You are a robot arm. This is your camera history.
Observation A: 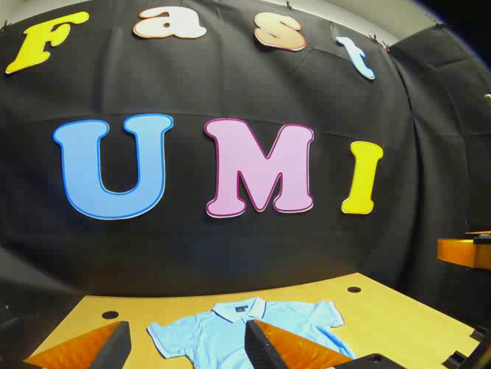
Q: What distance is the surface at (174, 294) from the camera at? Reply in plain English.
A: 669 mm or so.
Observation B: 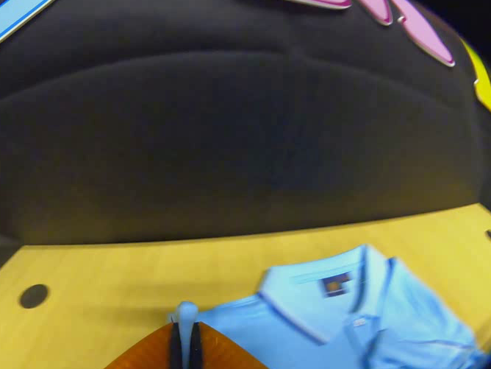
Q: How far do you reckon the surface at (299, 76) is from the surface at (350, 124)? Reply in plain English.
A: ~77 mm
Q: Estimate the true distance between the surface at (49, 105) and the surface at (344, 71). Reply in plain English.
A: Around 271 mm, point to point.
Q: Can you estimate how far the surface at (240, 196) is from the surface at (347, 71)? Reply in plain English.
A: It's about 189 mm.
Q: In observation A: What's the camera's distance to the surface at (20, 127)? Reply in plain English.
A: It's roughly 446 mm from the lens.
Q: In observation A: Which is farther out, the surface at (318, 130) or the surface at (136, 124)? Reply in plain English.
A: the surface at (318, 130)
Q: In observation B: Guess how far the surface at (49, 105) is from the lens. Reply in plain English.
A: That's 149 mm.
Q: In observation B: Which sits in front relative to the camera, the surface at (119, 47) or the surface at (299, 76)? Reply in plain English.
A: Should be the surface at (119, 47).
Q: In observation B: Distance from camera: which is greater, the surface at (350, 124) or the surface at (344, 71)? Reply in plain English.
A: The surface at (350, 124) lies farther out.
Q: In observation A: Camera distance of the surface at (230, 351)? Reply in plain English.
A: 416 mm or so.
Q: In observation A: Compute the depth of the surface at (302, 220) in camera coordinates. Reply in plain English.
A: I'd estimate 760 mm.
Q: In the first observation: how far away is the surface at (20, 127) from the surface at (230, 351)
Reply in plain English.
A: ~909 mm
